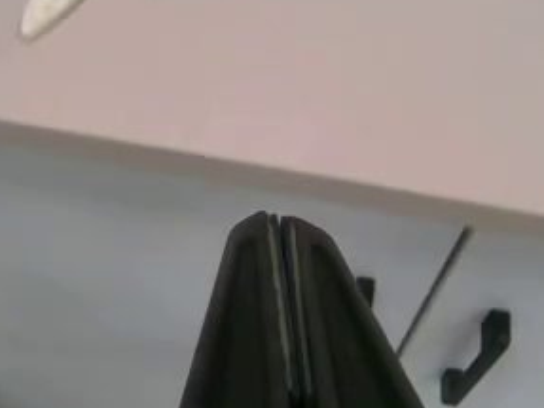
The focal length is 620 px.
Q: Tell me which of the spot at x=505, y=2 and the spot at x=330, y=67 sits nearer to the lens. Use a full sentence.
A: Of the spot at x=505, y=2 and the spot at x=330, y=67, the one in front from the camera's view is the spot at x=330, y=67.
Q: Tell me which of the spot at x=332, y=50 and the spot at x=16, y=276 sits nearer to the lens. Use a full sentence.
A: Of the spot at x=332, y=50 and the spot at x=16, y=276, the one in front from the camera's view is the spot at x=332, y=50.
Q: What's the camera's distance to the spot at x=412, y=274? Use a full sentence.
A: The z-distance from the camera to the spot at x=412, y=274 is 366 millimeters.
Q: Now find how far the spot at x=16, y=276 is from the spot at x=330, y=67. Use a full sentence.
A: Measured point to point, the spot at x=330, y=67 and the spot at x=16, y=276 are 294 millimeters apart.
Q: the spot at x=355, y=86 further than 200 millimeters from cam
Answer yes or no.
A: Yes
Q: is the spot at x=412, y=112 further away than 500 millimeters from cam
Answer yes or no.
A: No
